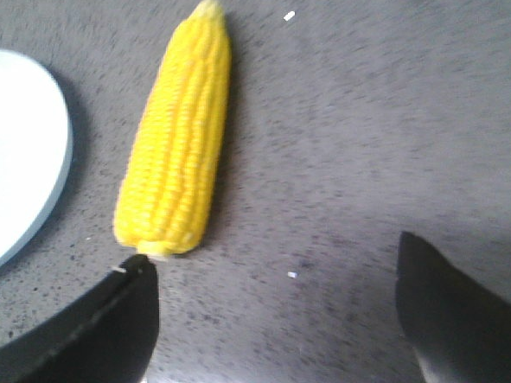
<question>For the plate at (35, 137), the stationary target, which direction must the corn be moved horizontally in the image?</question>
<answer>left</answer>
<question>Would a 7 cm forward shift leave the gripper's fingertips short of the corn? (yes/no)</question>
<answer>Yes.</answer>
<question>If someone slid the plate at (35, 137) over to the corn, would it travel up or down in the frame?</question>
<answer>down</answer>
